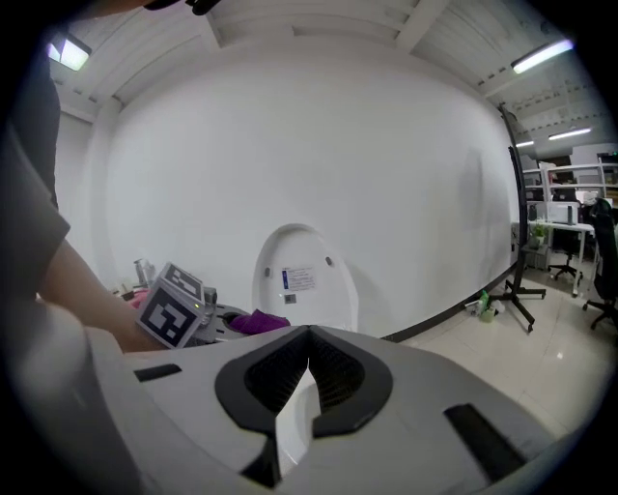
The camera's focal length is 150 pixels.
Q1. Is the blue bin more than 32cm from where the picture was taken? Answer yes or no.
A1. Not in this picture

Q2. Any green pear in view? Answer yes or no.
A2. No

Q3. Which is at a greater distance from the camera, the cloth or the spot at pixel (261,201)?
A3. spot at pixel (261,201)

